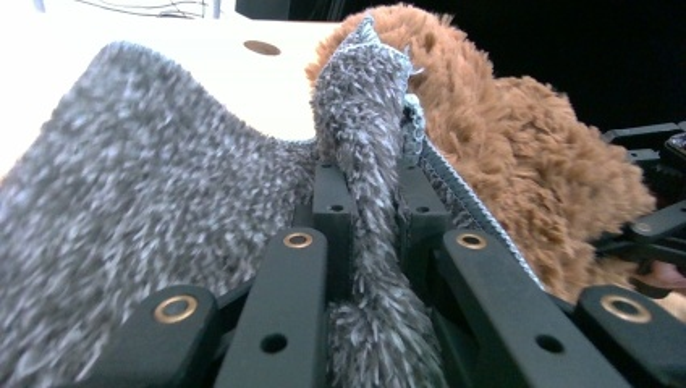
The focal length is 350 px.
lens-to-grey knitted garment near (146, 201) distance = 14 cm
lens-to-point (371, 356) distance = 8 cm
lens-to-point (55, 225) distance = 11 cm
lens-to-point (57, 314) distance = 10 cm
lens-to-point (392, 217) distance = 9 cm
